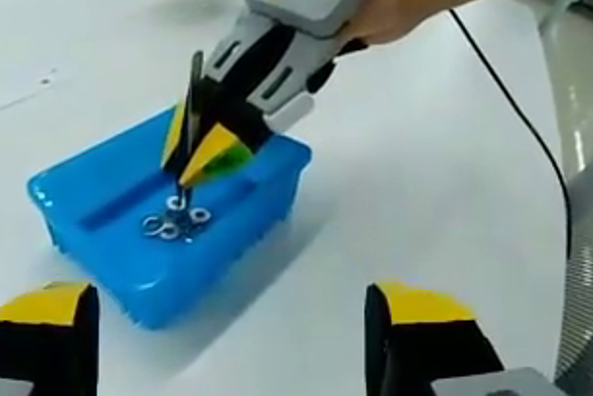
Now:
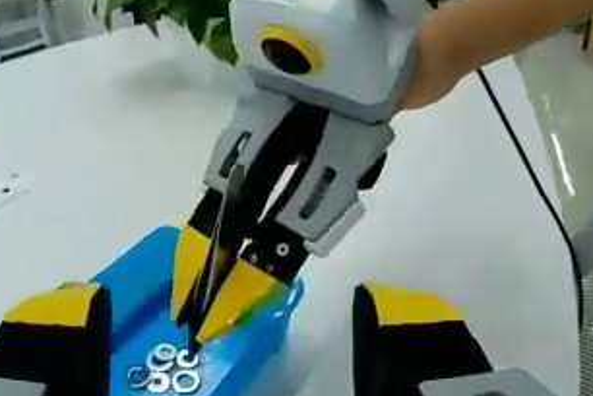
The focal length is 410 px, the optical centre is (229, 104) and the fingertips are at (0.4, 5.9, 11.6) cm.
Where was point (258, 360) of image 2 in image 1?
[264, 225]
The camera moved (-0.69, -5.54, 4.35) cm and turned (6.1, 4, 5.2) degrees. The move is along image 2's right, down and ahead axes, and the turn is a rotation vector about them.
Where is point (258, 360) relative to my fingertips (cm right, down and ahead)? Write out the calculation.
Match in image 1: (264, 225)
Lens distortion: too large to triangulate
Depth by eye ≈ 22.0 cm
Right of the camera ≈ 1.8 cm
Down from the camera ≈ 16.0 cm
From the fingertips = (right, down, depth) - fingertips = (1.8, 16.0, 22.0) - (0.4, 5.9, 11.6) = (1.4, 10.1, 10.4) cm
Would closing now pinch that exact spot? no
